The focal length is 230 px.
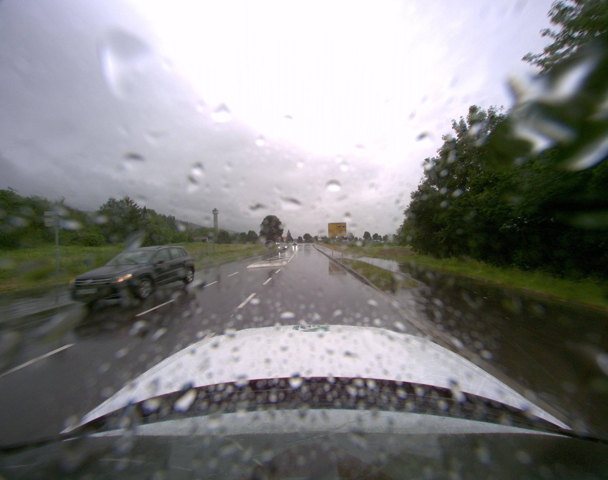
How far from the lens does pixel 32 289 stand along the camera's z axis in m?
9.63

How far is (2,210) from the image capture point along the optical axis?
42413 mm

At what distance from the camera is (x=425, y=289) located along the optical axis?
6.78m

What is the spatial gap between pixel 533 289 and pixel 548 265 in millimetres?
10635

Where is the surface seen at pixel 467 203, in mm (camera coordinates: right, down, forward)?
(11204, -2440, 16017)

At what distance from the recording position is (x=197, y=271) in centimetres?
1023

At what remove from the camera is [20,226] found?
4201cm

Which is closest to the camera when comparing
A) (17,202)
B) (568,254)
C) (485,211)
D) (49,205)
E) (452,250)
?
(568,254)

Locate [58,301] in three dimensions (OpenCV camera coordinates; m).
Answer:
(-12.20, 3.03, 11.10)

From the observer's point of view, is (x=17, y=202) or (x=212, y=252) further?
(x=17, y=202)

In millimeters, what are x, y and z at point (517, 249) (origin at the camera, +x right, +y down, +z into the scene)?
(14559, 742, 15851)

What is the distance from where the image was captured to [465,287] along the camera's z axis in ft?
23.0

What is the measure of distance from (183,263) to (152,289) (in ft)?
6.56

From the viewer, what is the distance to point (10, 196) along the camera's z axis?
42120 mm

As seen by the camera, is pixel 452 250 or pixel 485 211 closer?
pixel 485 211

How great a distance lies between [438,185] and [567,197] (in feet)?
38.5

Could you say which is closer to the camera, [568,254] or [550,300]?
[550,300]

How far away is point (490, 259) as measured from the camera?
18.5 m

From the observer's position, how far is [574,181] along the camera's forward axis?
7.94 meters

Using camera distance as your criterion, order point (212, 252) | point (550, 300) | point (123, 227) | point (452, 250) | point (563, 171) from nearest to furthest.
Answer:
1. point (550, 300)
2. point (563, 171)
3. point (452, 250)
4. point (212, 252)
5. point (123, 227)

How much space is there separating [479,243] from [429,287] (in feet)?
48.2

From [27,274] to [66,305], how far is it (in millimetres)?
7810

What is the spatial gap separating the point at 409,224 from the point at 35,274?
2942cm
